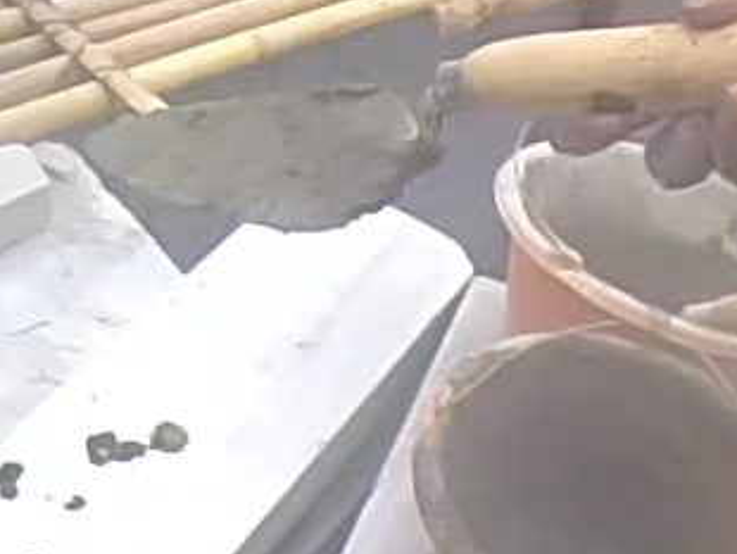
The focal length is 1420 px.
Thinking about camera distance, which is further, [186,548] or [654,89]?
[186,548]

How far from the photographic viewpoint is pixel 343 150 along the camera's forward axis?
23.33 inches

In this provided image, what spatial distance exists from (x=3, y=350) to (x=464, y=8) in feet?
3.450

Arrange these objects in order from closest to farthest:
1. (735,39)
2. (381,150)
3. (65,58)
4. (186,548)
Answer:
(735,39)
(381,150)
(186,548)
(65,58)

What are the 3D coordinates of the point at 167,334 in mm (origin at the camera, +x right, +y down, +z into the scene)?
(-169, 48, 1183)

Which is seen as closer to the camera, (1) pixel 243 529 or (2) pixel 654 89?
(2) pixel 654 89

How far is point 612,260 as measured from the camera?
118.9 cm

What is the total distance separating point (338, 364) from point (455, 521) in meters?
0.355

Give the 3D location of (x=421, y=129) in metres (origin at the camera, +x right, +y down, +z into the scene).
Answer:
(0.021, -0.059, 0.569)

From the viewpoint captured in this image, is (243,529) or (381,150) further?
(243,529)

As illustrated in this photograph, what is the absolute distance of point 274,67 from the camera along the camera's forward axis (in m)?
2.148

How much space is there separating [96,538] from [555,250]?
0.400m

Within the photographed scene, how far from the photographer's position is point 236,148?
2.011 feet

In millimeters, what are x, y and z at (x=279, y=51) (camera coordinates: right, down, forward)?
(-136, -344, 2143)

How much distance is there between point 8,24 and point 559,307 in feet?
4.023

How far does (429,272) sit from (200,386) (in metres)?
0.251

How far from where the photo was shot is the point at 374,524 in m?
1.089

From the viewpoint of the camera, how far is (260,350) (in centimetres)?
120.5

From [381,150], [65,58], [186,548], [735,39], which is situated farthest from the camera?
[65,58]

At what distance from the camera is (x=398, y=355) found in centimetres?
122.6

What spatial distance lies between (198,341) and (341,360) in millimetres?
124

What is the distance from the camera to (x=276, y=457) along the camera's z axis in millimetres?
1129

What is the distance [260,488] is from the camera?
1103mm
